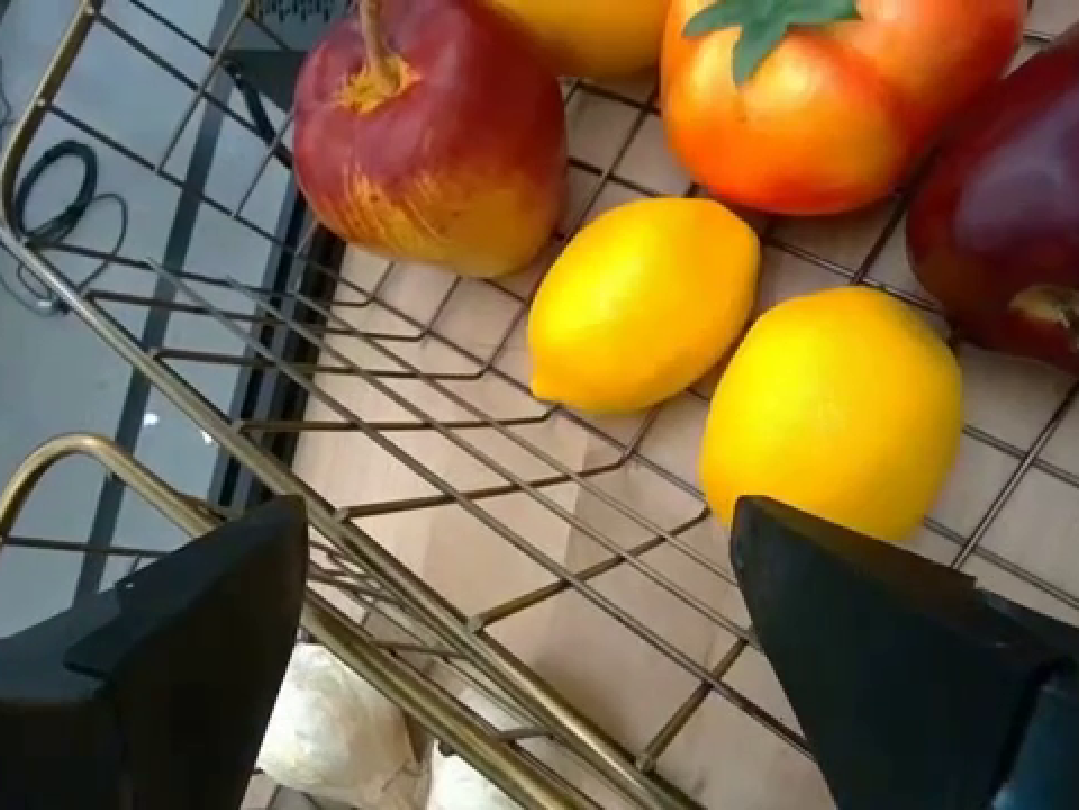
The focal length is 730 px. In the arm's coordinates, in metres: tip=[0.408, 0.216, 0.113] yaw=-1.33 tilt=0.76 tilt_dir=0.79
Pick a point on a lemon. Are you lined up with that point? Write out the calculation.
Lemon: pixel (648, 284)
Going straight down, the gripper lands at: (676, 578)
Error right in the picture ≈ 0.007 m (measured parallel to the ground, though from here the point appears left of the landing spot)
Error up in the picture ≈ 0.070 m
Picture right, in the arm's axes = (cos(yaw), sin(yaw)) = (cos(-1.33), sin(-1.33)) = (0.238, -0.971)
Picture up, in the arm's axes = (-sin(yaw), cos(yaw)) = (0.971, 0.238)
Move = error right × picture right + error up × picture up = 0.007 × (0.238, -0.971) + 0.070 × (0.971, 0.238) = (0.070, 0.010) m
Target = tip + move = (0.408, 0.216) + (0.070, 0.010) = (0.478, 0.226) m
Length of the move = √(0.070² + 0.010²) = 0.071 m
Lined up (within 0.02 m)? 0.071 ≥ 0.02, so no
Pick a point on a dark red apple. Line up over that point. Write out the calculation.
Dark red apple: pixel (1044, 210)
Going straight down, the gripper lands at: (676, 578)
Error right in the picture ≈ 0.085 m
Error up in the picture ≈ 0.062 m
Picture right, in the arm's axes = (cos(yaw), sin(yaw)) = (cos(-1.33), sin(-1.33)) = (0.238, -0.971)
Picture up, in the arm's axes = (-sin(yaw), cos(yaw)) = (0.971, 0.238)
Move = error right × picture right + error up × picture up = 0.085 × (0.238, -0.971) + 0.062 × (0.971, 0.238) = (0.080, -0.068) m
Target = tip + move = (0.408, 0.216) + (0.080, -0.068) = (0.488, 0.148) m
Length of the move = √(0.080² + (-0.068)²) = 0.105 m
Lined up to begin with (within 0.02 m)? 0.105 ≥ 0.02, so no
